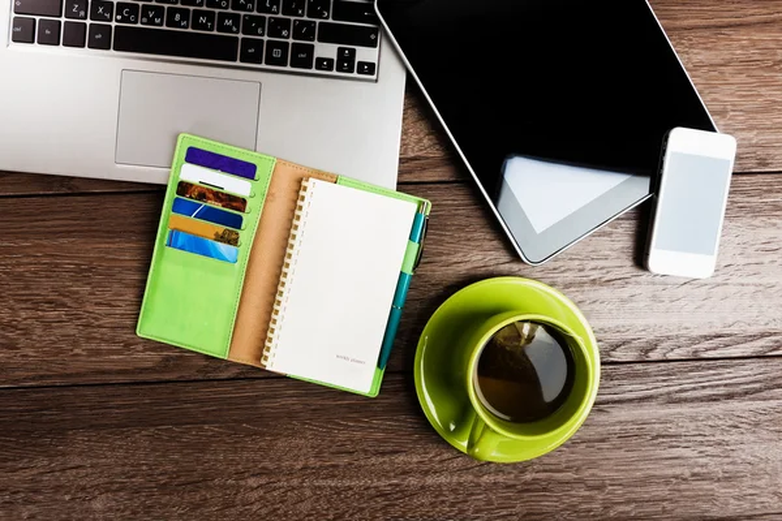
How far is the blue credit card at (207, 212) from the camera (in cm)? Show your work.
Opposite edges: (172, 204), (242, 222)
Real span across the view ≈ 6.3 cm
Span in pixels = √((242 - 172)² + (222 - 204)²) = 72 px
Focal length ≈ 690 px
Distance from the camera = focal length × real span / span in pixels = 690 × 6.3 / 72 = 60.4 cm
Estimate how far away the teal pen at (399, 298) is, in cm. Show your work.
Opposite edges: (423, 206), (381, 369)
Real span across the view ≈ 14.9 cm
Span in pixels = √((423 - 381)² + (369 - 206)²) = 168 px
Distance from the camera = focal length × real span / span in pixels = 690 × 14.9 / 168 = 61.2 cm
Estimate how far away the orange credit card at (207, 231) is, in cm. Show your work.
Opposite edges: (168, 220), (238, 238)
Real span across the view ≈ 6.4 cm
Span in pixels = √((238 - 168)² + (238 - 220)²) = 72 px
Distance from the camera = focal length × real span / span in pixels = 690 × 6.4 / 72 = 61.3 cm
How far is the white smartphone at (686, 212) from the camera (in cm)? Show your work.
Opposite edges: (703, 130), (679, 277)
Real span across the view ≈ 13.0 cm
Span in pixels = √((703 - 679)² + (277 - 130)²) = 149 px
Distance from the camera = focal length × real span / span in pixels = 690 × 13.0 / 149 = 60.2 cm
